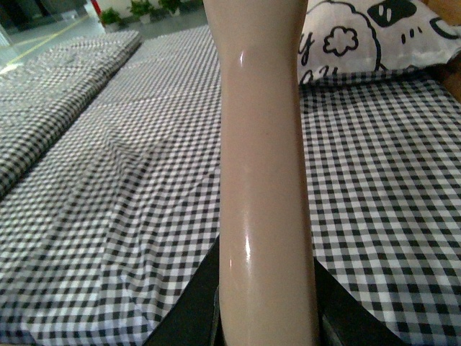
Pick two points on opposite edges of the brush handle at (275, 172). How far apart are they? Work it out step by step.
Real size ≈ 2.3 cm
Endpoints: (221, 174), (305, 171)
Size in pixels = √((305 − 221)² + (174 − 171)²) = 84 px
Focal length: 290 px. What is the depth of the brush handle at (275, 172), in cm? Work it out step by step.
Depth = focal length × real size ÷ size in pixels = 290 × 2.3 ÷ 84 = 7.9 cm
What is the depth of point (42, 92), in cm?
100.6
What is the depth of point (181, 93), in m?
0.90
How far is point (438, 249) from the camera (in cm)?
35.9
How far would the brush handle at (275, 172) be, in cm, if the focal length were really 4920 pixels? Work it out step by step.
Depth = focal length × real size ÷ size in pixels = 4920 × 2.3 ÷ 84 = 134.7 cm
